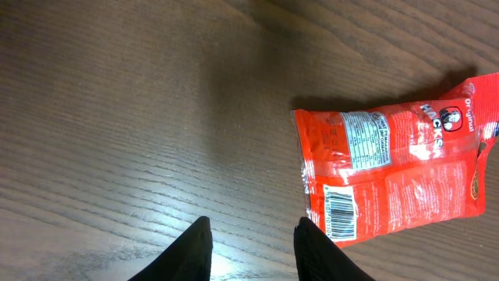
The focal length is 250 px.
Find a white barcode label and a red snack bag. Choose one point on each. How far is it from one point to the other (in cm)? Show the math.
White barcode label: at (340, 207), depth ≈ 18.2 cm
Red snack bag: at (395, 156), depth ≈ 17.9 cm
Difference in the image plane ≈ 5.3 cm
Depth difference = 18.2 − 17.9 = 0.3 cm
Total distance = √(difference in the image plane² + depth difference²) = √(5.3² + 0.3²) = 5.3 cm
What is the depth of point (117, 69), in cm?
18.0
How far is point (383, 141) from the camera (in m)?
0.18
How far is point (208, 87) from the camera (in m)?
0.19
